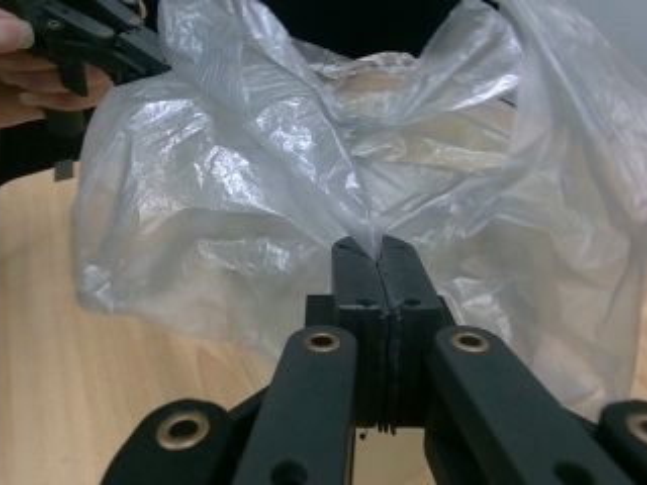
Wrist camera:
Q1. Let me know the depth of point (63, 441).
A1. 26.3 centimeters

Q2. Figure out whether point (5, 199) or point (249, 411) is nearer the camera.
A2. Point (249, 411)

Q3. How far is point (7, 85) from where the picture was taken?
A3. 28.9 centimeters

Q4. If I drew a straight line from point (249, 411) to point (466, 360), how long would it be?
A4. 3.2 centimeters

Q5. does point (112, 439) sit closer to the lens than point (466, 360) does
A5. Nope

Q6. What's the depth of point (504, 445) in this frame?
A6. 4.9 centimeters

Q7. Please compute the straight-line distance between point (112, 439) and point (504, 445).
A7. 27.5 centimeters

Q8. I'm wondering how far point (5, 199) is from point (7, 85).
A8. 24.1 centimeters

